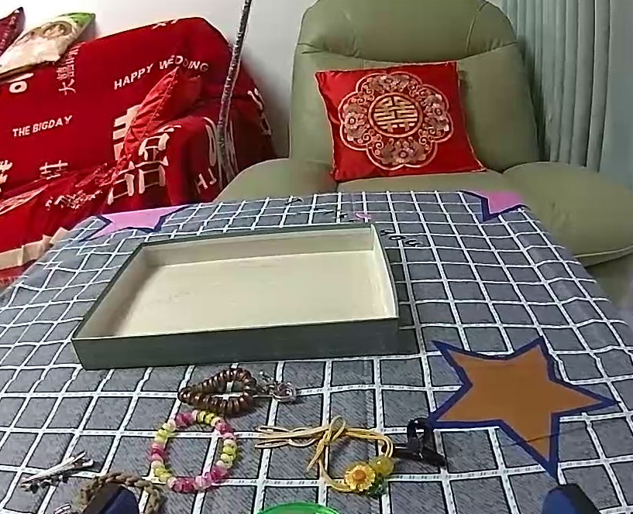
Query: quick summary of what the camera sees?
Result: A table with a checked, star-patterned cloth holds a shallow box and several bracelets and small accessories, with a green armchair and a red-covered seat behind it.
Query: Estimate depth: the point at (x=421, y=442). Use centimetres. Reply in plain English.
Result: Close to 27.8 centimeters.
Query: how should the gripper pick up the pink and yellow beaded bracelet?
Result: Pinch it gently on one side of the loop and lift slowly so the string isn't strained.
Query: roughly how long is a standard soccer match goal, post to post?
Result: About 7.3 metres
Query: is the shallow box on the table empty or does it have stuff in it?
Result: Empty
